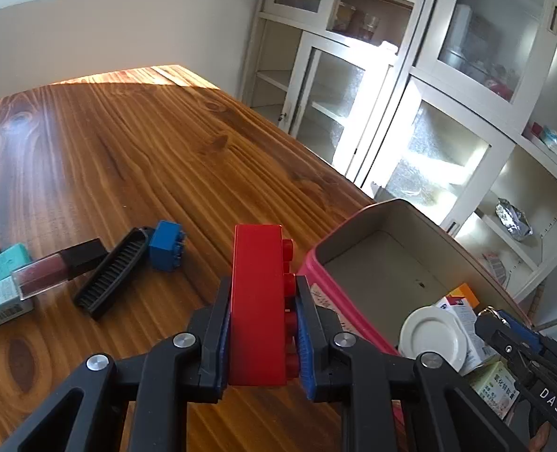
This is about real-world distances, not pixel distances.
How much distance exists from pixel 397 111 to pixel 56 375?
1115mm

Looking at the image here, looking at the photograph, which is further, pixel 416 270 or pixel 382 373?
pixel 416 270

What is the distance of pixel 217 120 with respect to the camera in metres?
0.47

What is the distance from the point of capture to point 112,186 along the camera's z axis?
295 millimetres

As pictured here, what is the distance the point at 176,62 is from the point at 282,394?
1383mm

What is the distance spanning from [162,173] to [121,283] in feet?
0.56

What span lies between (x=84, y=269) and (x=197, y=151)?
240 millimetres

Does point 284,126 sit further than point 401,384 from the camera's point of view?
Yes

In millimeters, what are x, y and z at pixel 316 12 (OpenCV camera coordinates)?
(179, -901, 973)

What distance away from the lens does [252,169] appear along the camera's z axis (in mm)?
387

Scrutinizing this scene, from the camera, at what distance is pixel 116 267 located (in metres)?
0.21

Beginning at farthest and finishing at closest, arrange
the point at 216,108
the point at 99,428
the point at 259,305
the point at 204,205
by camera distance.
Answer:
1. the point at 216,108
2. the point at 204,205
3. the point at 259,305
4. the point at 99,428

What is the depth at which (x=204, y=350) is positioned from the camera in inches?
2.92

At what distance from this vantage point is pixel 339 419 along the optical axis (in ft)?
0.60

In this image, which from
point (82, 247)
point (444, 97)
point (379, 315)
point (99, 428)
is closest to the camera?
point (99, 428)

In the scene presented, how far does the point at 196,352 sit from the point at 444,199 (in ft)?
3.63

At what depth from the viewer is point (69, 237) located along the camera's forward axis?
0.23 meters

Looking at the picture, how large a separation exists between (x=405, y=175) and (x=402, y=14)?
71.5 centimetres

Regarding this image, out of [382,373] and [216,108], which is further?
[216,108]

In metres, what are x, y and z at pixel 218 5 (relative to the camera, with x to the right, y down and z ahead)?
(-0.266, -1.036, 1.048)

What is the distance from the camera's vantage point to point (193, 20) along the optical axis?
3.379 feet

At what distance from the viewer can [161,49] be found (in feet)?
3.40

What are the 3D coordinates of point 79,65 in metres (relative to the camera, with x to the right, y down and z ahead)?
(-0.799, -0.645, 0.827)
